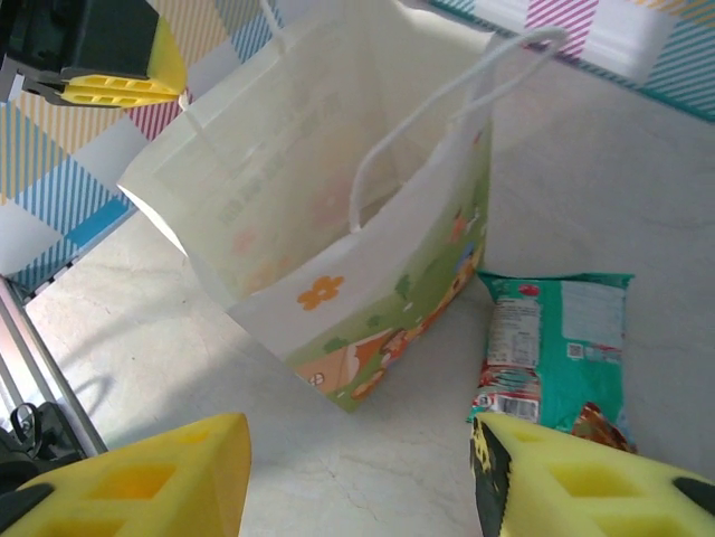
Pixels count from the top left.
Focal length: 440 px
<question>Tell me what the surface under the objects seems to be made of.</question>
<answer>It looks like pale stone or tile with a faint marbled pattern.</answer>
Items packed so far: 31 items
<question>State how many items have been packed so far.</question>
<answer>31 items</answer>
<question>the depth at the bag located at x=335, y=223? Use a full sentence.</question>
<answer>The bag located at x=335, y=223 lies at roughly 443 mm from the camera.</answer>
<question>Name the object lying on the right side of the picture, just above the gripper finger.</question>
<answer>It is a sealed teal packet with printed labels, probably a snack.</answer>
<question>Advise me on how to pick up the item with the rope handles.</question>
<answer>Lift it gently by both handles so its thin sides don't crumple or tear.</answer>
